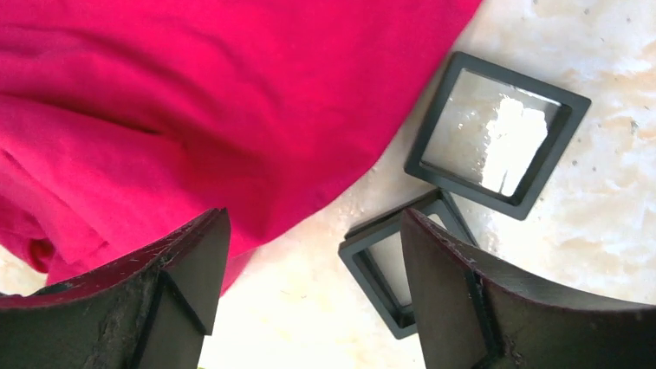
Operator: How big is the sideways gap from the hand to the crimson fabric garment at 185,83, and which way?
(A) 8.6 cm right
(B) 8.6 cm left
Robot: B
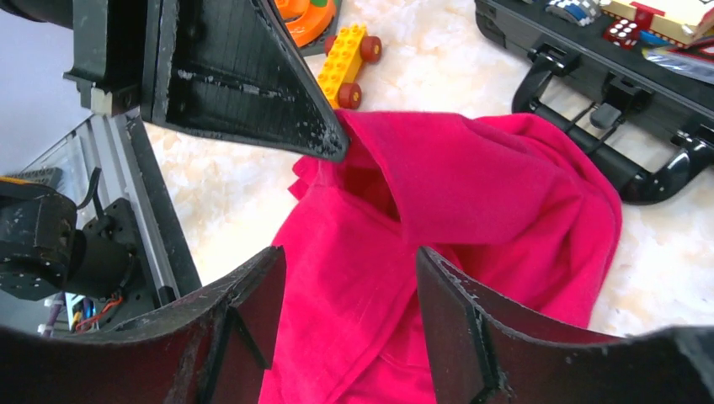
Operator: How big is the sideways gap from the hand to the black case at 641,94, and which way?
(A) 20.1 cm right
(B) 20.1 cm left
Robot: A
